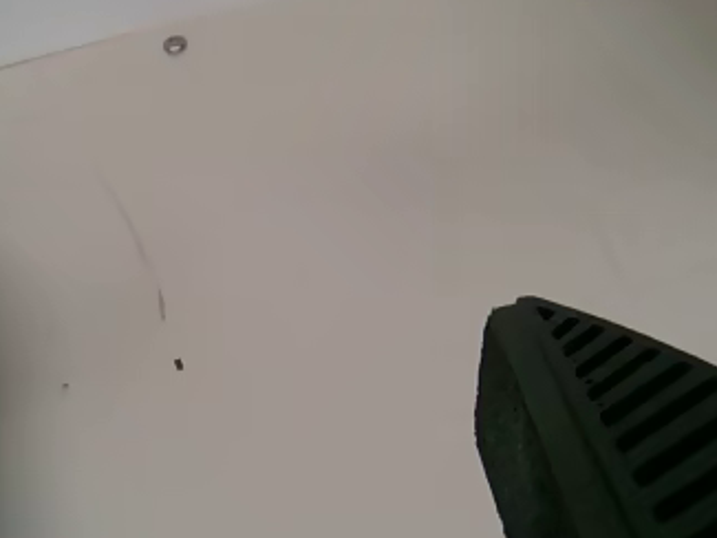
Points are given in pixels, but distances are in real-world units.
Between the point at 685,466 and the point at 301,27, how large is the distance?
46.6 centimetres

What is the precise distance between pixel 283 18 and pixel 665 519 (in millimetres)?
478

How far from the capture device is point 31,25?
486mm

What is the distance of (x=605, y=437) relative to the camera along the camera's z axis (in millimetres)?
92

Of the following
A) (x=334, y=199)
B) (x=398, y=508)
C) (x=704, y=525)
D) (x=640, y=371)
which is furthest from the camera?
(x=334, y=199)

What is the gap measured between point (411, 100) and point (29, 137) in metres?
0.221

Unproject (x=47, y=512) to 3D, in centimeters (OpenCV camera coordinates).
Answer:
(-14.6, 11.4, 39.5)

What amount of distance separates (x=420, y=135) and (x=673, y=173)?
0.137 meters

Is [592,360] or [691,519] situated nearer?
[691,519]

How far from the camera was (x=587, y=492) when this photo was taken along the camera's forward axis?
8.6cm

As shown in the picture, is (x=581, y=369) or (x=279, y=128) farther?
(x=279, y=128)

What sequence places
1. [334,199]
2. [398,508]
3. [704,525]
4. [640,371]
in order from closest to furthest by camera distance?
[704,525], [640,371], [398,508], [334,199]

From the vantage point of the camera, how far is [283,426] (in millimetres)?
413

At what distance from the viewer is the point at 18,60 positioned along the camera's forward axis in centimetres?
50.4

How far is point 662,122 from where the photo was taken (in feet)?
1.597

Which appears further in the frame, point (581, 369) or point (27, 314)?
point (27, 314)

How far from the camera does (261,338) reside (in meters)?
0.432

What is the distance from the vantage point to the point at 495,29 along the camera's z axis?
516mm

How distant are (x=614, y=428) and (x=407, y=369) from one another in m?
0.334

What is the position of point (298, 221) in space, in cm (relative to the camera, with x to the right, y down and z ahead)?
(-3.2, -2.6, 46.0)

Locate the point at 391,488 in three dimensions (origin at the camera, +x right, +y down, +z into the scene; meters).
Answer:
(0.015, 0.101, 0.401)

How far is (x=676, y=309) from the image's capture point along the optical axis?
0.439 metres

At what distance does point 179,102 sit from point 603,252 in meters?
0.250
